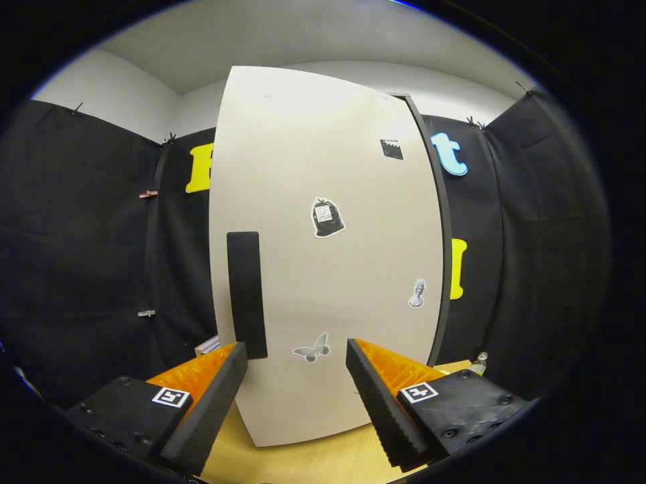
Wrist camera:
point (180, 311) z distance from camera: 0.828 m
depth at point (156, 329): 0.771 m
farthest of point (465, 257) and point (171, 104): point (171, 104)
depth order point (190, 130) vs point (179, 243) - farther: point (190, 130)
